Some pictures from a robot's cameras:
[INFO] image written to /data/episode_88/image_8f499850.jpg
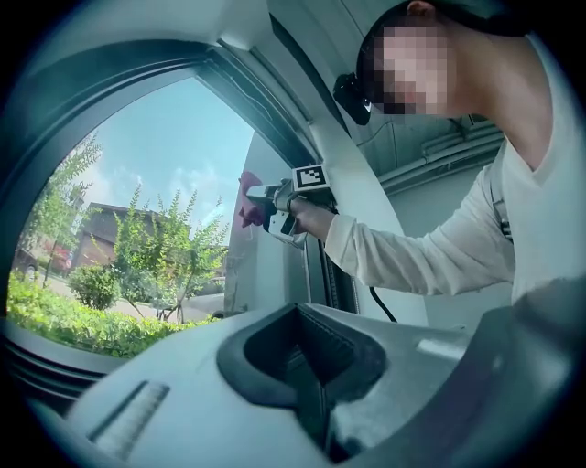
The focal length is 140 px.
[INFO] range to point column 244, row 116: 18.2 in
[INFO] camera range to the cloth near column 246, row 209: 11.3 in
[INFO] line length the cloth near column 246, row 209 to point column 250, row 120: 18.9 in
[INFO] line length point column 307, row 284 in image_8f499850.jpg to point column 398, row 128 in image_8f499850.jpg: 84.9 in
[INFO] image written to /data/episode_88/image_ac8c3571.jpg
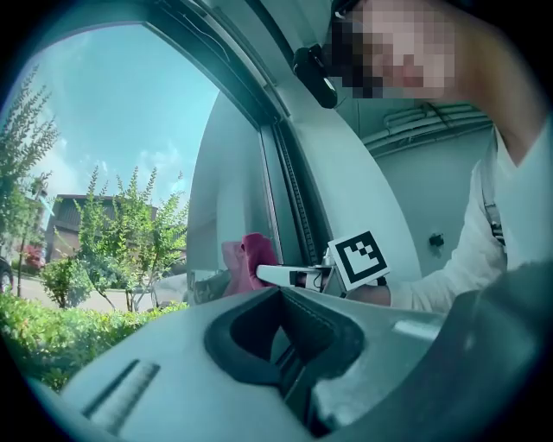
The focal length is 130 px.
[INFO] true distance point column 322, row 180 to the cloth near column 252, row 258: 13.9 in
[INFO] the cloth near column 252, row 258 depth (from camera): 8.6 in
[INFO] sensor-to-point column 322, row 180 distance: 16.7 in
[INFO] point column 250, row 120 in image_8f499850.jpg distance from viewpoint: 18.8 in
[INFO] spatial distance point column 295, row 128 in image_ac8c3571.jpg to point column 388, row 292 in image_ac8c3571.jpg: 26.9 in
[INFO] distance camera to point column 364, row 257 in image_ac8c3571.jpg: 5.5 in
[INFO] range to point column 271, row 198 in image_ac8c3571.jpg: 16.0 in
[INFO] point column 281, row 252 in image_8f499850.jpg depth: 25.6 in
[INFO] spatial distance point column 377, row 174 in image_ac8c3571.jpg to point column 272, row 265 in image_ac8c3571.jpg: 16.0 in
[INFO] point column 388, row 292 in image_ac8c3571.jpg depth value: 5.6 in
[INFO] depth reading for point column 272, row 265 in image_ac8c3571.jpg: 8.4 in
